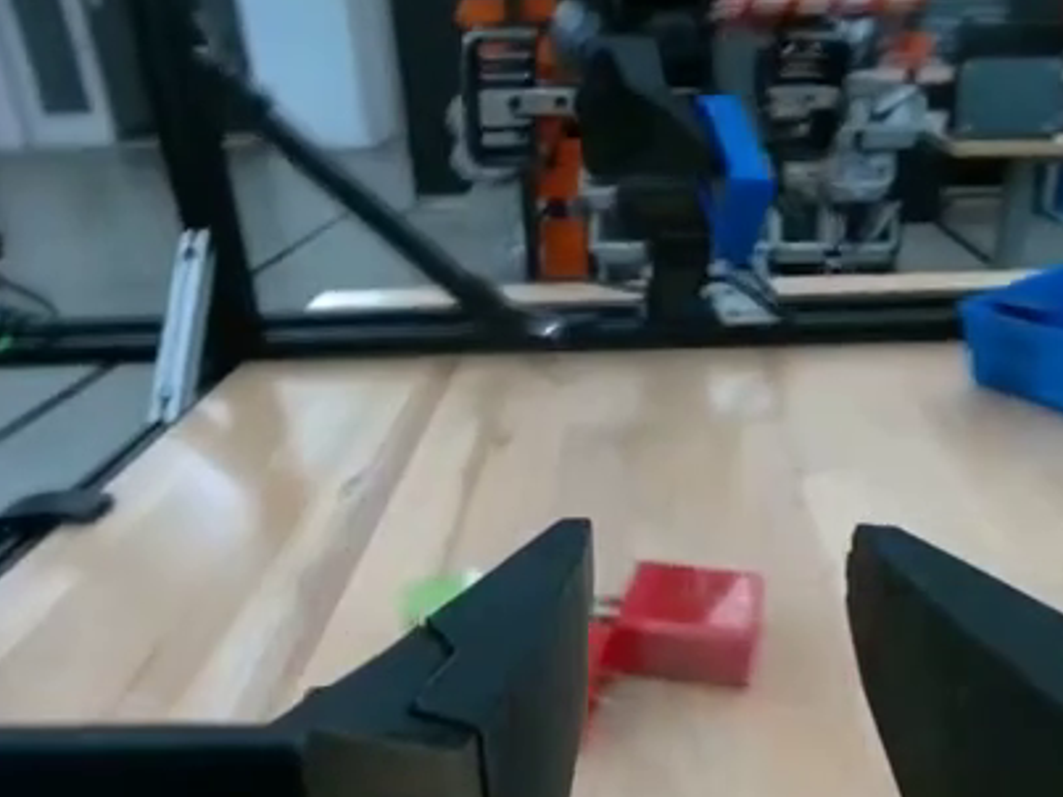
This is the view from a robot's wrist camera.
1. In photo terms, if a rope tied to the red charger block at (x=692, y=610) is pulled rightwards, does the red charger block at (x=692, y=610) move toward the centre or away from the centre?
1) toward the centre
2) away from the centre
2) away from the centre
2. Seen through the front of a slide of this image, which side holds the red charger block at (x=692, y=610), right or left?
1) left
2) right
2) right
